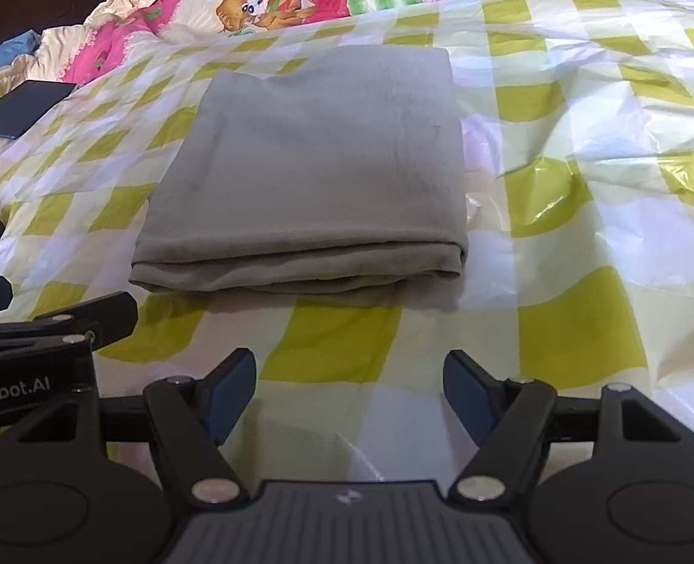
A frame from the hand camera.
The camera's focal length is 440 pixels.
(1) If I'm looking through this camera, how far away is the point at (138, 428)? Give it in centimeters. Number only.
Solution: 8.1
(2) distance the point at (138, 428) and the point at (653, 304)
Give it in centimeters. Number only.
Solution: 19.5
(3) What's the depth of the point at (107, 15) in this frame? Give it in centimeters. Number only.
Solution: 99.3
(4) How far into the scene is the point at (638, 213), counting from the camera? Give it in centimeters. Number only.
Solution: 19.7
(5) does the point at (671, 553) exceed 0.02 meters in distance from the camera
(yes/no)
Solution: Yes
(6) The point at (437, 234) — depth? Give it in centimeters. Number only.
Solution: 20.1
